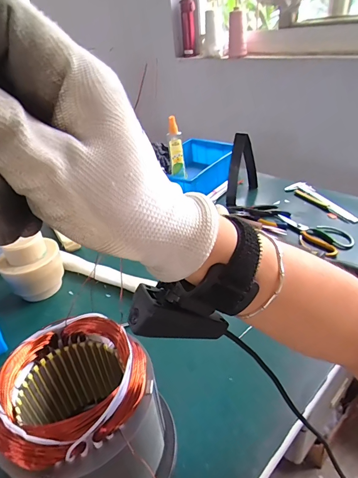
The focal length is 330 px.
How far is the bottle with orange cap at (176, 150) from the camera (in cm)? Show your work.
Edges: (171, 115), (179, 177)
Physical size: about 17.2 cm
Size in the image = sqrt((179 - 171)^2 + (177 - 115)^2) = 63 px
Distance = focal length * physical size / size in the image = 330 * 17.2 / 63 = 90.1 cm
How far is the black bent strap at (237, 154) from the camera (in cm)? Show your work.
Edges: (243, 133), (235, 206)
Physical size: about 20.0 cm
Size in the image = sqrt((243 - 235)^2 + (206 - 133)^2) = 73 px
Distance = focal length * physical size / size in the image = 330 * 20.0 / 73 = 90.4 cm
